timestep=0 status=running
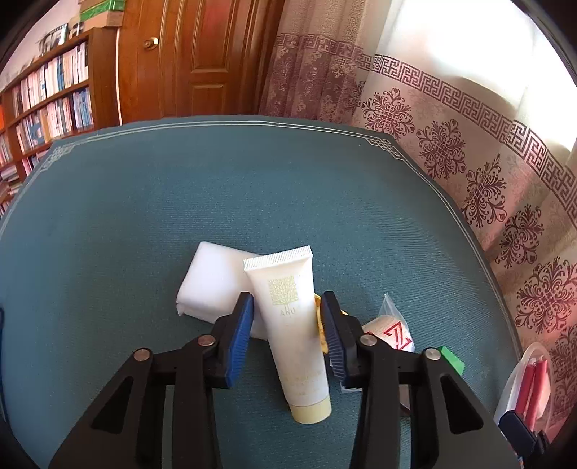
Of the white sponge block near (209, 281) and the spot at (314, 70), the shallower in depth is the white sponge block near (209, 281).
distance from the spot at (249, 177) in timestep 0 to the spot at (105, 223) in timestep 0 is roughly 16.3 cm
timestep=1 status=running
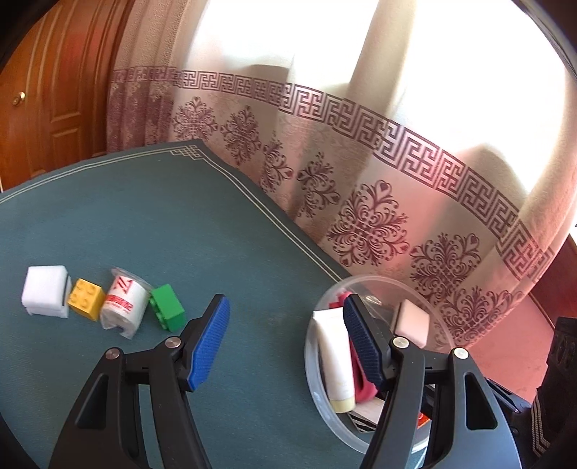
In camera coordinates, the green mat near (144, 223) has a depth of 25.4 cm.
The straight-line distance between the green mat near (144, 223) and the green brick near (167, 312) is 15.7 cm.
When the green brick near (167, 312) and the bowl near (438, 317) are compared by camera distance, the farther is the bowl.
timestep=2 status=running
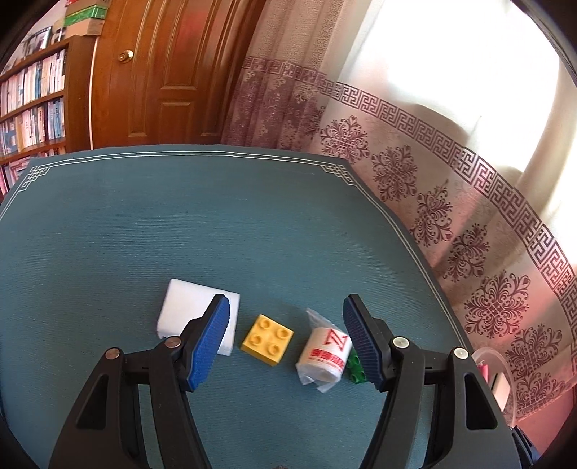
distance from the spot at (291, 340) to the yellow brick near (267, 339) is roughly 3.3 cm
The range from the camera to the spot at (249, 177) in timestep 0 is 23.5 cm.
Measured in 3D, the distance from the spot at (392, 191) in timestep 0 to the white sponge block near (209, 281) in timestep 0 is 26.6 cm.
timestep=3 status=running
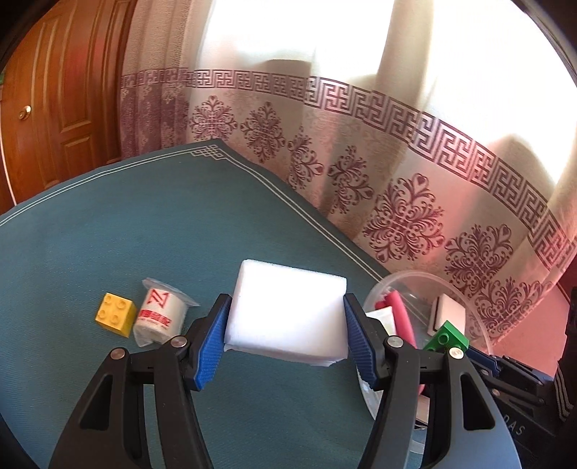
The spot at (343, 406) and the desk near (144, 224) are 30.9 cm apart.
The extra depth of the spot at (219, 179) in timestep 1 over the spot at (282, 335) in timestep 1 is 18.1 cm.
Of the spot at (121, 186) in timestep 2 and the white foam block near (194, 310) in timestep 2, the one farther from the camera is the spot at (121, 186) in timestep 2.
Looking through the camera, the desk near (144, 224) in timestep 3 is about 25.1 cm away.
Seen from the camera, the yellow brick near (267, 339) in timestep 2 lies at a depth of 16.2 cm.
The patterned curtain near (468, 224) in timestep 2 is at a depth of 27.0 cm.
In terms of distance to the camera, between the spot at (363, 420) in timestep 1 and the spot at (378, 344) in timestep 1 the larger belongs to the spot at (363, 420) in timestep 1.
